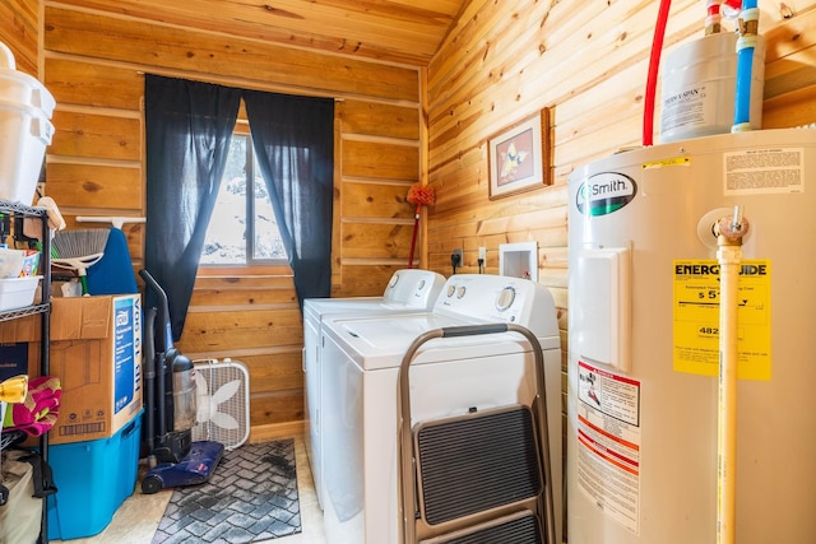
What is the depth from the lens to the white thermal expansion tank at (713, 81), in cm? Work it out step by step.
Edge pixels: (715, 32), (715, 135)
Actual size across the line of sight ≈ 22.6 cm
Size in pixels = 135 - 32 = 103 px
Focal length ≈ 380 px
Distance = focal length × actual size / size in pixels = 380 × 22.6 / 103 = 83.4 cm
